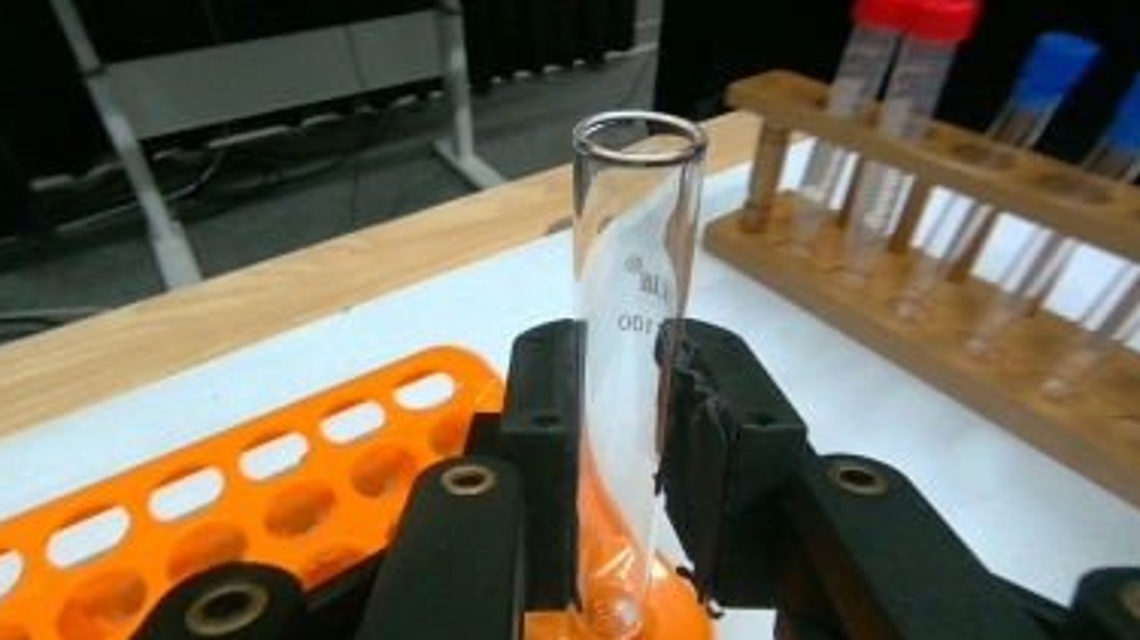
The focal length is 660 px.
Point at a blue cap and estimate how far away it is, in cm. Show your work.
Position in the image: (1062, 53)
Edge pixels: (1026, 58), (1072, 81)
Apparent size = √((1072 - 1026)² + (81 - 58)²) = 51 px
True size ≈ 1.5 cm
Distance = focal length × true size / apparent size = 660 × 1.5 / 51 = 19.4 cm
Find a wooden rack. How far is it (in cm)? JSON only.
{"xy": [1120, 432], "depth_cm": 22.9}
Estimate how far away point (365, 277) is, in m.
0.36
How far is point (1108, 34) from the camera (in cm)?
66.9
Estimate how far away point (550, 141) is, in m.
1.94
